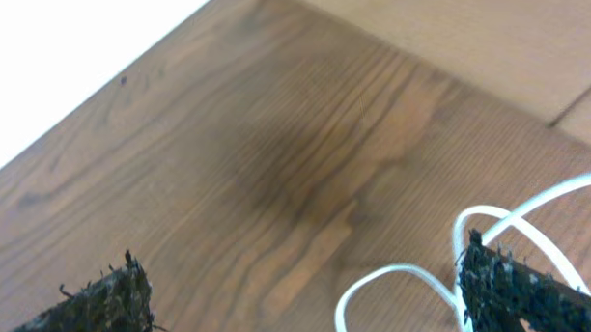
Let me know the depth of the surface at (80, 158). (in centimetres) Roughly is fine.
approx. 34 cm

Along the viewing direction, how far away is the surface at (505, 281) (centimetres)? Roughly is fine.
approx. 7 cm

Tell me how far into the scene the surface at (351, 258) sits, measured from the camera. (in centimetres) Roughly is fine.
approx. 25 cm

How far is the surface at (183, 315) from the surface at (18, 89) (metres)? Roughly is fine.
approx. 0.29 m

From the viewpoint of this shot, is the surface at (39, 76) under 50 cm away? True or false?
true

